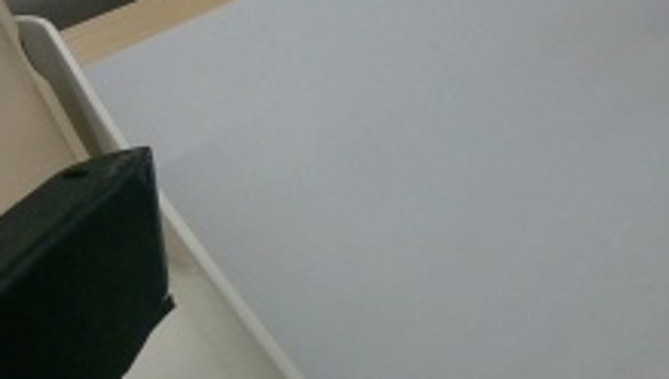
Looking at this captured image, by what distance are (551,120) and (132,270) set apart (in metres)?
0.281

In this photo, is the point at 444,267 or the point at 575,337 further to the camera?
the point at 444,267

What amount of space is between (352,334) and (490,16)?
0.795 feet

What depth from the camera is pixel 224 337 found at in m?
0.256

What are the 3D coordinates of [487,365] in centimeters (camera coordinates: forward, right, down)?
(23.7, 5.5, 6.2)

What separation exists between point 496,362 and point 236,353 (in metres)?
0.094

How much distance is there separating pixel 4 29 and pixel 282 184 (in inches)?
5.12

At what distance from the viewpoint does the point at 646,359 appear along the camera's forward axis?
230 mm

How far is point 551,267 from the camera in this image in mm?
264

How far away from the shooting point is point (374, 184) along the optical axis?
31.2 centimetres

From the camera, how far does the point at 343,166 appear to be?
32.4 cm

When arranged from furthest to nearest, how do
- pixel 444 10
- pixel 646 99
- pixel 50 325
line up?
pixel 444 10 > pixel 646 99 > pixel 50 325

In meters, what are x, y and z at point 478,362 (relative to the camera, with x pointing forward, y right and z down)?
(0.239, 0.052, 0.061)

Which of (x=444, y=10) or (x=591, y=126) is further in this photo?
(x=444, y=10)

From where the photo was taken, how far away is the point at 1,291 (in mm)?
67

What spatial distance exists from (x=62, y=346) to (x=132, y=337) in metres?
0.014

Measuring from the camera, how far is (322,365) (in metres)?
0.248

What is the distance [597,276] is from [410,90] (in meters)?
0.152

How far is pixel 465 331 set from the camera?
24.9cm

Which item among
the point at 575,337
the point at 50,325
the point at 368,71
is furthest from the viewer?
the point at 368,71

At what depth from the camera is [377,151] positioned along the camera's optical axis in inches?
12.98

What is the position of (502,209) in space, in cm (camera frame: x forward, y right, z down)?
(29.0, 7.5, 0.9)

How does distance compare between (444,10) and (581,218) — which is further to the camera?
(444,10)
